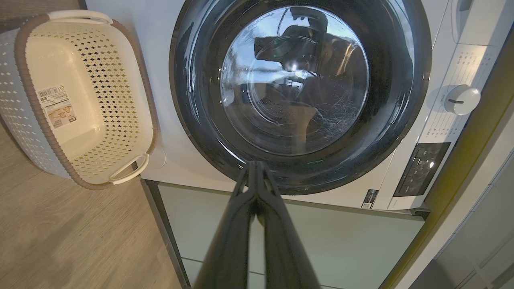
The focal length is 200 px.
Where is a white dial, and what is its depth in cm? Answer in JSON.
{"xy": [461, 99], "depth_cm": 33.2}
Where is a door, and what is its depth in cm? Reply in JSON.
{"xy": [188, 100], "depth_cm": 42.5}
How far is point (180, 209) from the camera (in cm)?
64.9
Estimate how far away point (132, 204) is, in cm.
62.6
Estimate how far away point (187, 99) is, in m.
0.42
